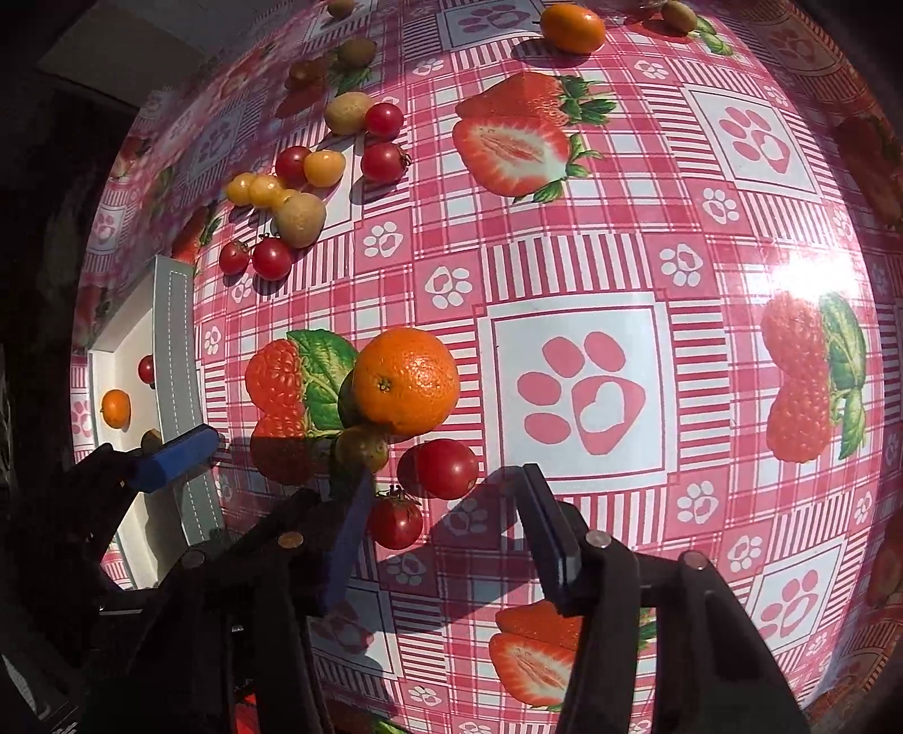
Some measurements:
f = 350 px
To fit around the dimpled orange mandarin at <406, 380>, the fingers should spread four centimetres.
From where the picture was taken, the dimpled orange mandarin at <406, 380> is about eleven centimetres away.
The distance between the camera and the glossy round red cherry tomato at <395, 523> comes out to thirteen centimetres.
